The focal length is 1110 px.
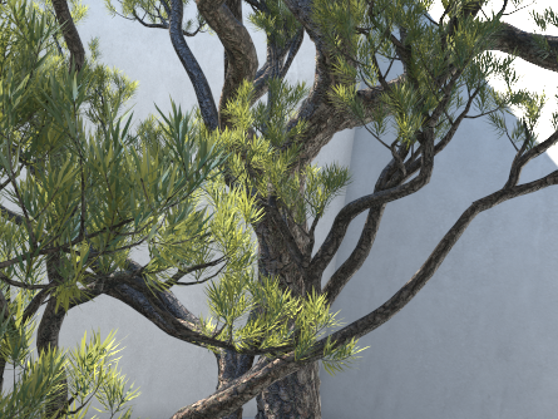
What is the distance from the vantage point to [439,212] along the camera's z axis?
20.1ft

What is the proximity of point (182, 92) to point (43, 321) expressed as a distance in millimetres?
4345

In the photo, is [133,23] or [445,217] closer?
[133,23]

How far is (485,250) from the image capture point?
19.3 ft

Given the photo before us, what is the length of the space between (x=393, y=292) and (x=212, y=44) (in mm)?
1729

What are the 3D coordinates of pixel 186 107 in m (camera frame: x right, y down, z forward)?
(-0.49, -0.53, 5.78)

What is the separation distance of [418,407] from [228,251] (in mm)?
5032

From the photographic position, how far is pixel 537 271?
18.6 ft

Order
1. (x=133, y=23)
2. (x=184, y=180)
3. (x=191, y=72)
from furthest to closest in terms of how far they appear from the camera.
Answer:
(x=133, y=23) > (x=191, y=72) > (x=184, y=180)

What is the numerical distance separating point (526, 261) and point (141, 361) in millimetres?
2030

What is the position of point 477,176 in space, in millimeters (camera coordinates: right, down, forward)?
(1043, -175, 5985)

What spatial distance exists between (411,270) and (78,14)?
12.0 feet

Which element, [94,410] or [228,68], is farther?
[94,410]

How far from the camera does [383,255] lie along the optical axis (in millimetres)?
6398

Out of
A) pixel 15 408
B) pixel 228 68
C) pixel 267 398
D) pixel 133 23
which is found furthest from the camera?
pixel 133 23

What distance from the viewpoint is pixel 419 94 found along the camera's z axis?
5.39ft

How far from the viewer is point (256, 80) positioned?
269 centimetres

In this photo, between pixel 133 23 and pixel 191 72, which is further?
pixel 133 23

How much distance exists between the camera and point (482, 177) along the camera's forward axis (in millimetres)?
5962

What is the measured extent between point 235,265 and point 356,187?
5290mm

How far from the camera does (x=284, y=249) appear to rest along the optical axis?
2.39 meters

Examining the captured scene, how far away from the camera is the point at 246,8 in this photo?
5.99m

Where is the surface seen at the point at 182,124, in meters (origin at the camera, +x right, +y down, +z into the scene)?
(-0.06, -0.05, 0.69)
